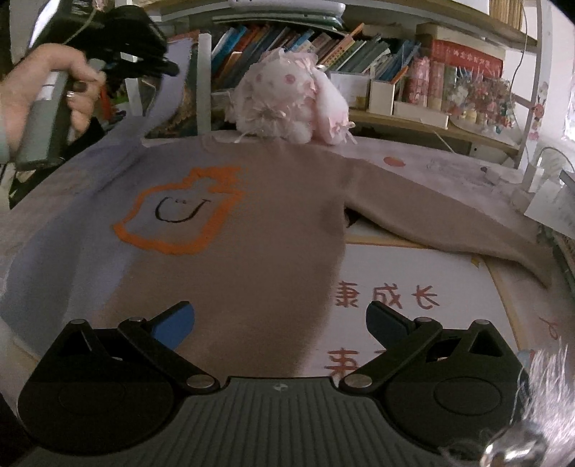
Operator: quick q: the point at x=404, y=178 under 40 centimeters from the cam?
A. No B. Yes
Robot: B
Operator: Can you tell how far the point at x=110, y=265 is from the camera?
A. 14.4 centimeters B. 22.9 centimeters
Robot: B
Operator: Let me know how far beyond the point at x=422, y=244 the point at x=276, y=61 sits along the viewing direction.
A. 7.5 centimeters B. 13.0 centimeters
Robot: B
